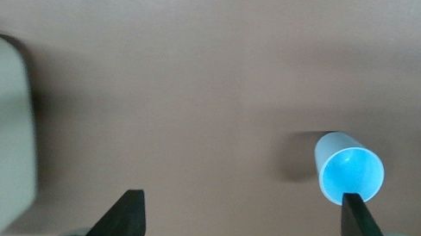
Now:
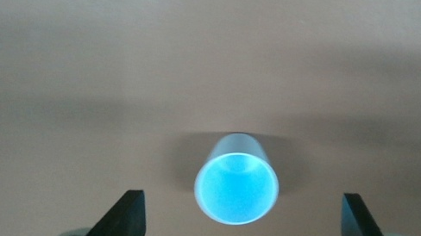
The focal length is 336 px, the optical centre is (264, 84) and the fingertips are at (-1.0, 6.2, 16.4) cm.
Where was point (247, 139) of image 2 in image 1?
[344, 136]
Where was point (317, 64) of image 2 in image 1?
[401, 72]
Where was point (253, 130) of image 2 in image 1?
[348, 129]
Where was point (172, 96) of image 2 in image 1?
[283, 102]
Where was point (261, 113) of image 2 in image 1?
[355, 114]
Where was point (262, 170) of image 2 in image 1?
[373, 160]
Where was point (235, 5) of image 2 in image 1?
[337, 25]
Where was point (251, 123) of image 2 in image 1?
[346, 123]
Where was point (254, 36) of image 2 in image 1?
[351, 50]
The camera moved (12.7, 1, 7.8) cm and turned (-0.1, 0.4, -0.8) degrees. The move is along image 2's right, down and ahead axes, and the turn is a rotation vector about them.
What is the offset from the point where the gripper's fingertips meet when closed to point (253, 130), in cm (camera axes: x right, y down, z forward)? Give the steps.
Match in image 1: (348, 129)
Lens distortion: small
With the camera's turn undone = (348, 129) rotated by (0.1, -0.4, 0.8) degrees = (345, 129)
Shift in x = 345 - 253 = 92 px
Pixels from centre = 345 - 264 = 81 px
Depth = (focal length × move right - pixels from centre × move ahead) / shift = (336 × 12.7 - 81 × 7.8) / 92 = (4267.2 - 631.8) / 92 = 3635.4 / 92 = 39.5 cm
Right of the camera = (x - centre x) × depth / focal length = (253 - 264) × 39.5 / 336 = -1.3 cm
Down from the camera = (y - centre y) × depth / focal length = (130 - 84) × 39.5 / 336 = 5.4 cm
Offset = (right, down, depth) - fingertips = (-1.3, 5.4, 39.5) - (-1.0, 6.2, 16.4) = (-0.3, -0.8, 23.1) cm
Is that point where the fingertips would close? no
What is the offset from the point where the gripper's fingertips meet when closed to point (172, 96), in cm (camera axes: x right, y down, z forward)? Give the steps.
Match in image 1: (283, 102)
Lens distortion: small
With the camera's turn undone = (283, 102) rotated by (0.1, -0.4, 0.8) degrees = (280, 102)
Shift in x = 280 - 172 = 108 px
Pixels from centre = 280 - 264 = 16 px
Depth = (focal length × move right - pixels from centre × move ahead) / shift = (336 × 12.7 - 16 × 7.8) / 108 = (4267.2 - 124.8) / 108 = 4142.4 / 108 = 38.4 cm
Right of the camera = (x - centre x) × depth / focal length = (172 - 264) × 38.4 / 336 = -10.5 cm
Down from the camera = (y - centre y) × depth / focal length = (96 - 84) × 38.4 / 336 = 1.4 cm
Offset = (right, down, depth) - fingertips = (-10.5, 1.4, 38.4) - (-1.0, 6.2, 16.4) = (-9.5, -4.8, 22.0) cm
Is that point where the fingertips would close? no
